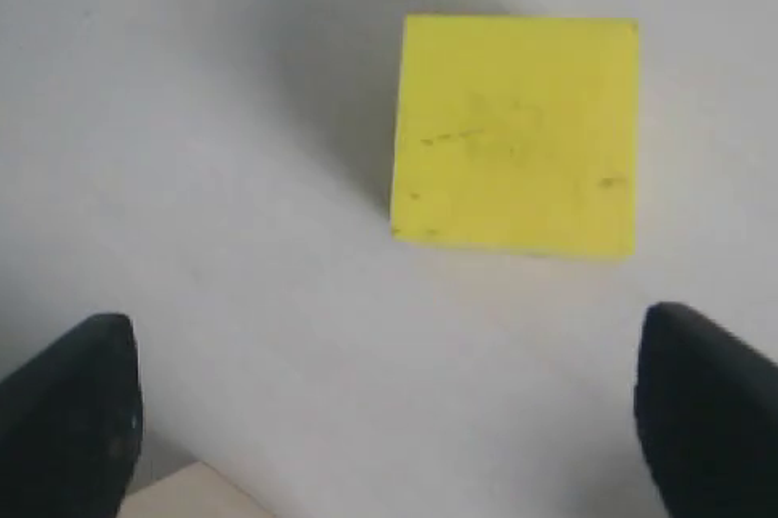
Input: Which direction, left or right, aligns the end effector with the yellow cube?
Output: right
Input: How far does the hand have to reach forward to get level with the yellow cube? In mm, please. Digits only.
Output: 89
